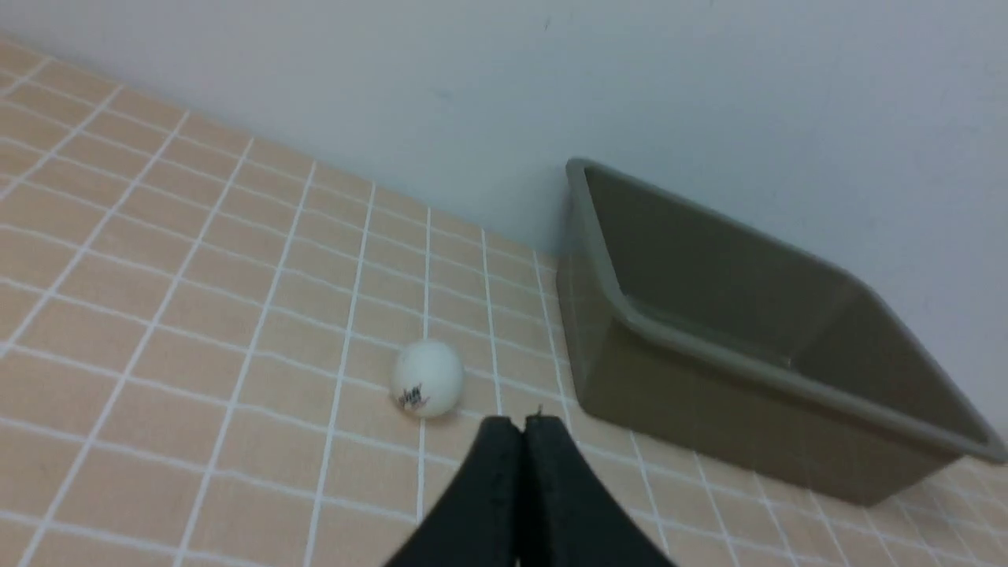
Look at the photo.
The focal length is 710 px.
Tell me how far it is between the box at (757, 369) and the ball at (428, 376).

about 18.4cm

I need the width of the ball at (428, 376).

about 3.9cm

What's the distance to the box at (757, 369) from the camera position?

about 40.1cm

What's the range from the camera to the ball at (428, 376)?

about 36.8cm

